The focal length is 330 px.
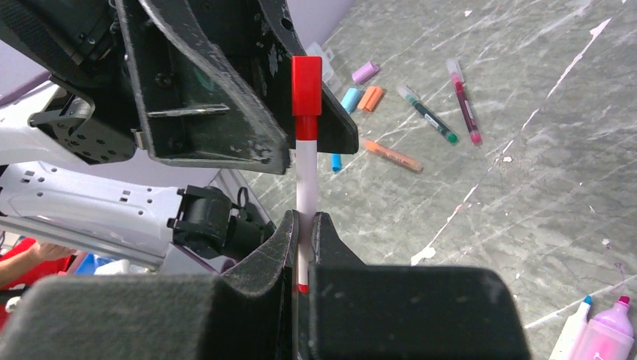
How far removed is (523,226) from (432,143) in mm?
148

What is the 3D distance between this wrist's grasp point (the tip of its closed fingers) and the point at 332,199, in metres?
0.331

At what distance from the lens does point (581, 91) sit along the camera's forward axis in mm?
315

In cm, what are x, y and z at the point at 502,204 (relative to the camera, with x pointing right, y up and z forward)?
(17.4, -2.5, 31.6)

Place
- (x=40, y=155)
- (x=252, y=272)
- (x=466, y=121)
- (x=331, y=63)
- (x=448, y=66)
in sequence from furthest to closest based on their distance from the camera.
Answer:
(x=331, y=63) → (x=448, y=66) → (x=466, y=121) → (x=40, y=155) → (x=252, y=272)

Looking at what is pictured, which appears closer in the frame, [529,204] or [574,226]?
[574,226]

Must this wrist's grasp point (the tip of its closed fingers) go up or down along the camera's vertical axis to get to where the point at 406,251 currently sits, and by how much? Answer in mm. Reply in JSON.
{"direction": "down", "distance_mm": 62}

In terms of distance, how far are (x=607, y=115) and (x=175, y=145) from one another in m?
0.356

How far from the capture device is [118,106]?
0.246 meters

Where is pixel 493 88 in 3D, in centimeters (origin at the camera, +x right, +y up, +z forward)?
(19.9, 10.7, 38.3)

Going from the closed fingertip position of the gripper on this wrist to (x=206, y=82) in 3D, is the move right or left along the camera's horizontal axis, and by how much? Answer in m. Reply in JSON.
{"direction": "left", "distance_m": 0.044}

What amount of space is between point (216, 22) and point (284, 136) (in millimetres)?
92

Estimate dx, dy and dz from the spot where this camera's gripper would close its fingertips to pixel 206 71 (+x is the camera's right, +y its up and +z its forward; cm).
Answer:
(-4.0, 6.0, -2.3)

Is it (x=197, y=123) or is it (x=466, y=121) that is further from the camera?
(x=466, y=121)

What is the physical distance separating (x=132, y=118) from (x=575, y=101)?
40.1 centimetres

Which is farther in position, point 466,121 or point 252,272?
point 466,121

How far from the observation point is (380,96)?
0.506 m

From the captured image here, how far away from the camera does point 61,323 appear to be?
31 millimetres

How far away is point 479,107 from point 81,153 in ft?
1.343

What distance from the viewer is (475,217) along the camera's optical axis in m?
0.328

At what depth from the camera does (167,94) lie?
0.152 meters

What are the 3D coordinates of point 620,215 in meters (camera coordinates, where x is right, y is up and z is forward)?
(0.232, -0.029, 0.253)

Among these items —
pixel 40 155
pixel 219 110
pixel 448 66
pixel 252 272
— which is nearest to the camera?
pixel 252 272

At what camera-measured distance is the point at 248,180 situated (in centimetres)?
67.1

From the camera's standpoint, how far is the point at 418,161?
407 millimetres

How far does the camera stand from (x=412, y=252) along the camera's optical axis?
1.168 ft
